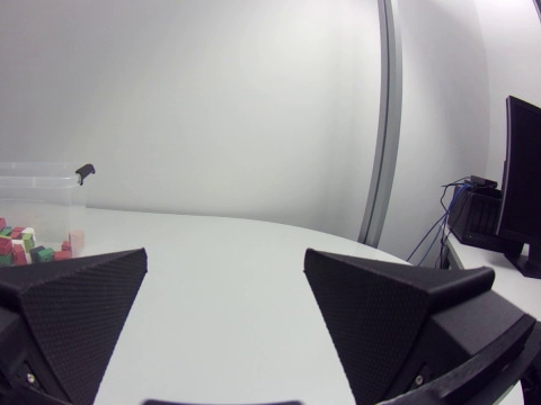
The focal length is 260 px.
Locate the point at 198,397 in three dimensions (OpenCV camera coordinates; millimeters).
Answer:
(-63, 203, 200)

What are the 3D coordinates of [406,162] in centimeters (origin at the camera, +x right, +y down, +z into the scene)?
(58.7, -16.0, 98.0)

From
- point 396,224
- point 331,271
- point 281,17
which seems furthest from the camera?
point 396,224

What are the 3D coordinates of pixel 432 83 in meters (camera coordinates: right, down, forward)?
(0.795, -0.534, 0.944)

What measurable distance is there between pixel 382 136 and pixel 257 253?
47.3 centimetres

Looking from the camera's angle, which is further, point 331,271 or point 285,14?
point 285,14

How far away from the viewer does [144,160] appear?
701 mm

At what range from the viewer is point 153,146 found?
0.699 m

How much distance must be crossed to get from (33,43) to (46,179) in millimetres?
714

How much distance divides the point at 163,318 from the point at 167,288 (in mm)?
79

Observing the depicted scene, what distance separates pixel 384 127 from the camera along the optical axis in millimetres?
662

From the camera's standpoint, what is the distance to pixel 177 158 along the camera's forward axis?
0.731 m

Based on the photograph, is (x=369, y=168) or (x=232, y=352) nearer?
(x=232, y=352)

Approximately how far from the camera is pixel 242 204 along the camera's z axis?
0.832 metres

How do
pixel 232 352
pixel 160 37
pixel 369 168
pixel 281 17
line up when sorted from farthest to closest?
pixel 369 168, pixel 281 17, pixel 160 37, pixel 232 352

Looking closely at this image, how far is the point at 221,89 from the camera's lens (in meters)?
0.714

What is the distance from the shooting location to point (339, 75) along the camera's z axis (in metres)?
0.814

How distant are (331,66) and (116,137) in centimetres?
75.7

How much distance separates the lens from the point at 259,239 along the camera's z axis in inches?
26.02

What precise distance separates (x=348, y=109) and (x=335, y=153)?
17.0cm

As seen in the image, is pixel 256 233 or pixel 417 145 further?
pixel 417 145

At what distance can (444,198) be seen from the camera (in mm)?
1115

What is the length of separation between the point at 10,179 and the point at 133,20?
24.99 inches
